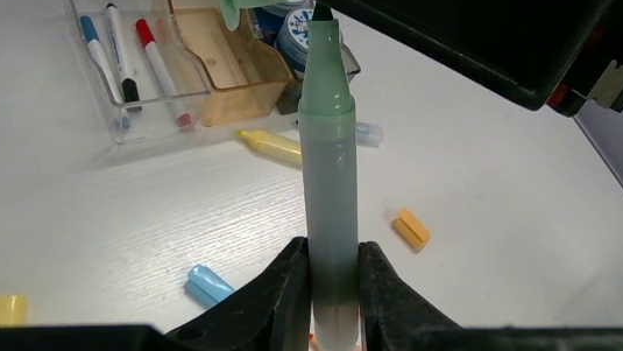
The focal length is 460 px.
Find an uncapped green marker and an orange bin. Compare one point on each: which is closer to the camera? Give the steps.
Uncapped green marker: at (331, 169), depth ≈ 11.5 cm
Orange bin: at (228, 69), depth ≈ 48.0 cm
Depths: 11.5 < 48.0
Closer to the camera: uncapped green marker
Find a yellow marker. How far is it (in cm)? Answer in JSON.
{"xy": [269, 142], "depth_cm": 45.3}
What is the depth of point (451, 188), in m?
0.552
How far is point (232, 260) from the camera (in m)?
0.398
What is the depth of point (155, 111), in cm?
38.8
